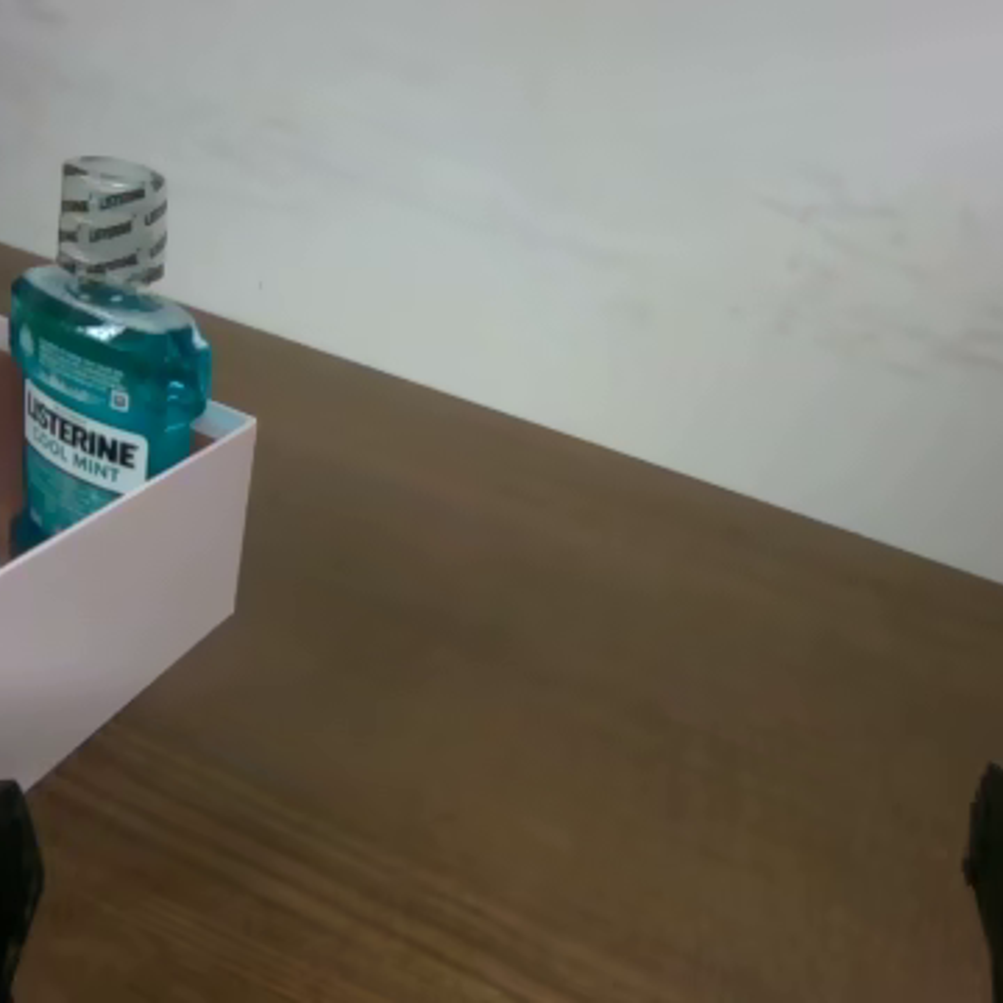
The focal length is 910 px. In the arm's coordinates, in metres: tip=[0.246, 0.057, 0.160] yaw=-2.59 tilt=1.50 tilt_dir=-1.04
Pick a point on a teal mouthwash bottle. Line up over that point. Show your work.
Teal mouthwash bottle: at (110, 349)
Going straight down, the gripper lands: below the picture
Error right in the picture ≈ -0.110 m
Error up in the picture ≈ 0.211 m
Picture right, in the arm's axes = (cos(yaw), sin(yaw)) = (cos(-2.59), sin(-2.59)) = (-0.852, -0.524)
Picture up, in the arm's axes = (-sin(yaw), cos(yaw)) = (0.524, -0.852)
Move = error right · picture right + error up · picture up = -0.110 · (-0.852, -0.524) + 0.211 · (0.524, -0.852) = (0.204, -0.122) m
Goal = tip + move = (0.246, 0.057) + (0.204, -0.122) = (0.450, -0.065) m
Length of the move = √(0.204² + (-0.122)²) = 0.238 m
Lined up already (within 0.02 m)? 0.238 ≥ 0.02, so no
